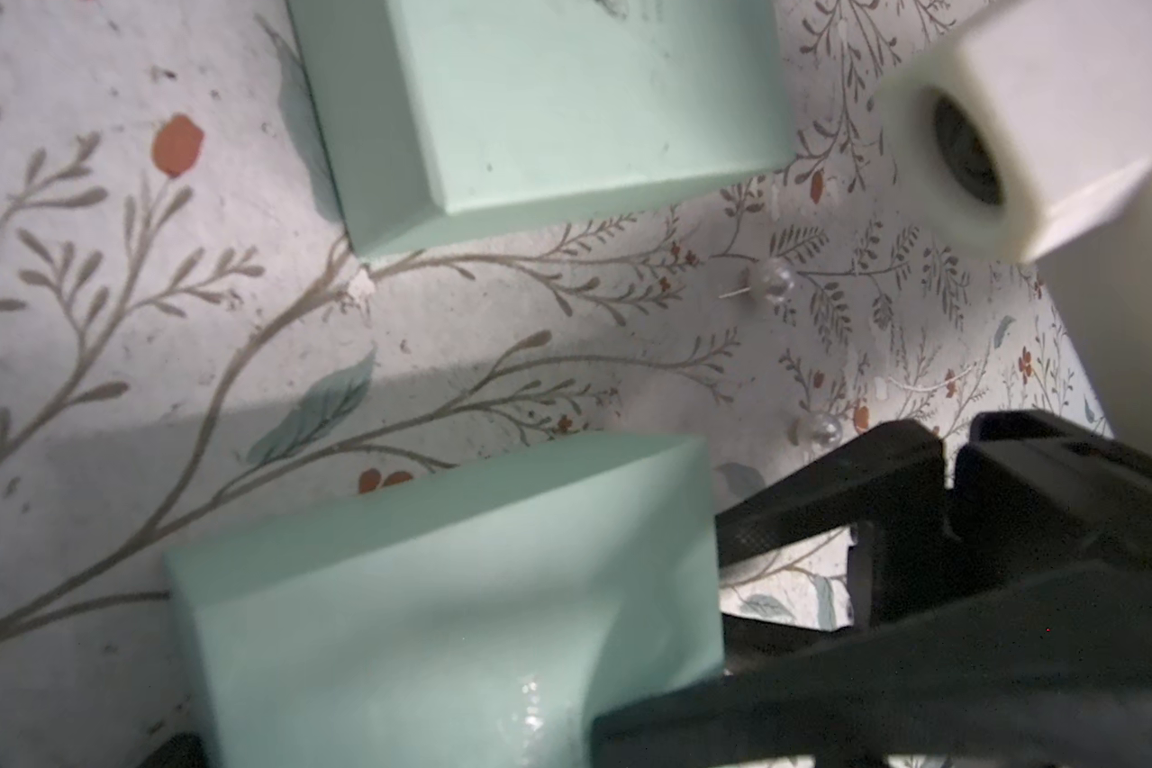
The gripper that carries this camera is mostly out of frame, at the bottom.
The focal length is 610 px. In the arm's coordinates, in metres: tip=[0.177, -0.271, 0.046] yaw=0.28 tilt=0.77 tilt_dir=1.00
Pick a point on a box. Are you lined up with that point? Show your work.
Box: pixel (438, 627)
Spot straight below the gripper: (408, 690)
Gap right in the picture ≈ -0.014 m (measured in the arm's xy plane; from this camera angle, the point appears right of the landing spot)
Gap up in the picture ≈ 0.024 m
Picture right, in the arm's axes = (cos(yaw), sin(yaw)) = (cos(0.28), sin(0.28)) = (0.961, 0.276)
Picture up, in the arm's axes = (-sin(yaw), cos(yaw)) = (-0.276, 0.961)
Move = gap right · picture right + gap up · picture up = -0.014 · (0.961, 0.276) + 0.024 · (-0.276, 0.961) = (-0.020, 0.019) m
Goal = tip + move = (0.177, -0.271) + (-0.020, 0.019) = (0.157, -0.252) m
Distance to move = √((-0.020)² + 0.019²) = 0.028 m
Lined up (within 0.02 m)? 0.028 ≥ 0.02, so no
